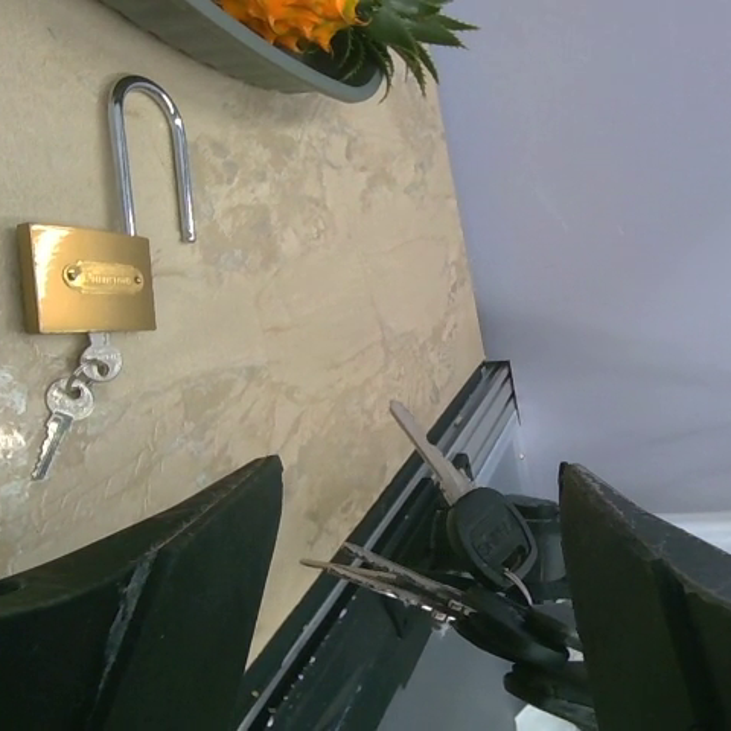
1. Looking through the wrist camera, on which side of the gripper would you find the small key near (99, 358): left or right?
left
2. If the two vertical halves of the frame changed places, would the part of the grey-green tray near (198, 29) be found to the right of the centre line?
yes
